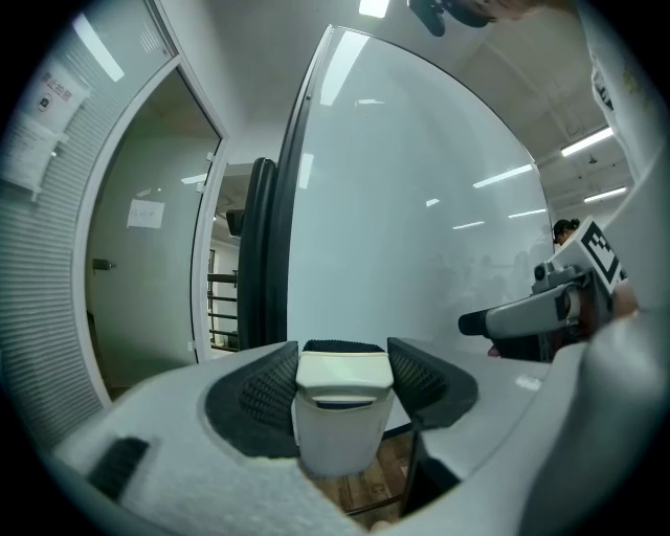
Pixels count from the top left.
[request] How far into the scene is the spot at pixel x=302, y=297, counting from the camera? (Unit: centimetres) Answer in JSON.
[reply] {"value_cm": 13.0}
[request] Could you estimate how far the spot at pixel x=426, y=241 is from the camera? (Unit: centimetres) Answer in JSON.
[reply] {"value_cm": 16.4}
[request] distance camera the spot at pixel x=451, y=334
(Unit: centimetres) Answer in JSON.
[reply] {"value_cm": 17.3}
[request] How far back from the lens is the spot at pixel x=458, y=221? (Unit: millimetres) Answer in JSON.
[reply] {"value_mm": 179}
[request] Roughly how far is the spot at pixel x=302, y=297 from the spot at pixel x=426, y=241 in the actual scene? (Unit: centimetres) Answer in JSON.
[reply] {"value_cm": 14.6}
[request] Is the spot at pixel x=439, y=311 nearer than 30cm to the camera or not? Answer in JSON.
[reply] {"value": true}
